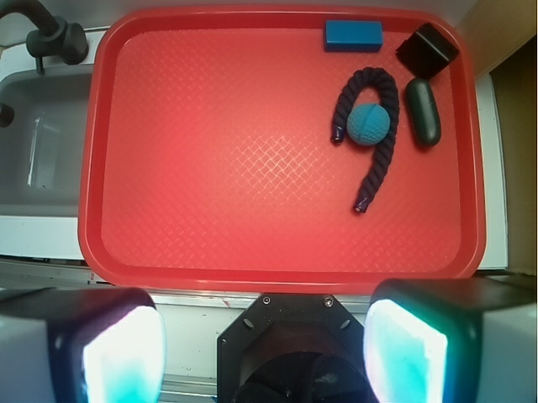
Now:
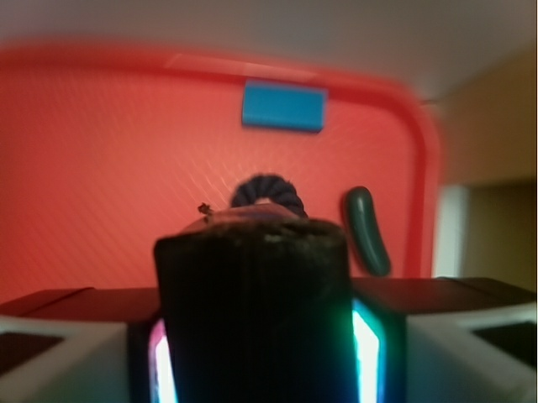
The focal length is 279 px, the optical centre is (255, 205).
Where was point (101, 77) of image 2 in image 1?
[217, 28]
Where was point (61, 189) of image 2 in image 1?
[197, 105]
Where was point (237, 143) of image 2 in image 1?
[320, 63]
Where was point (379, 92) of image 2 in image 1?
[420, 18]
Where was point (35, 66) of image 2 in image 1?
[168, 25]
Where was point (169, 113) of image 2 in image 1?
[269, 48]
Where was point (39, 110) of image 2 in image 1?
[174, 54]
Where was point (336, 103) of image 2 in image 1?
[389, 30]
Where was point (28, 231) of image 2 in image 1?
[173, 137]
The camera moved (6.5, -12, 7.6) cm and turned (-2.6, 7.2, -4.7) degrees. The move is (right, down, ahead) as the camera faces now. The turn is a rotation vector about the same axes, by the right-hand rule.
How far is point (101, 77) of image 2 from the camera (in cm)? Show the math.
In image 1: (217, 28)
Lens distortion: too large to triangulate
Depth by eye ≈ 22.5 cm
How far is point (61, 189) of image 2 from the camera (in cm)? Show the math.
In image 1: (197, 105)
Lens distortion: too large to triangulate
Depth by eye ≈ 21.9 cm
